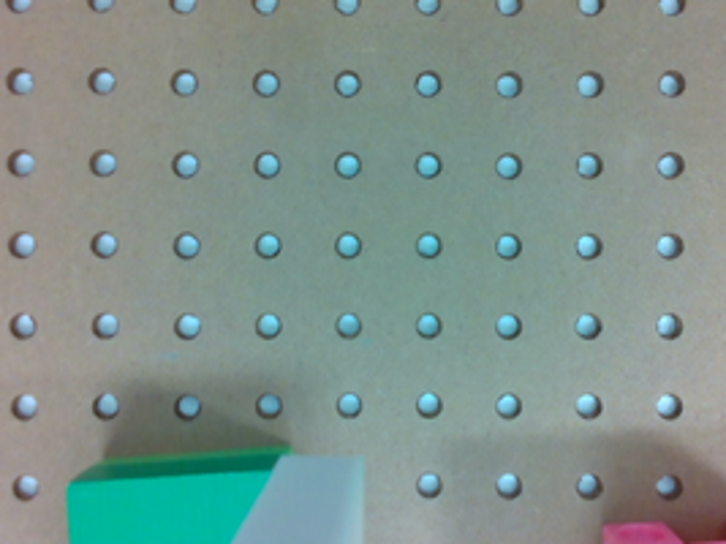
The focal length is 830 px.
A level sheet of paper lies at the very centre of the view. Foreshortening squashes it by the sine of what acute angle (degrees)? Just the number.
87
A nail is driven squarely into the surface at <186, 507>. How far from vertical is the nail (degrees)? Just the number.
1
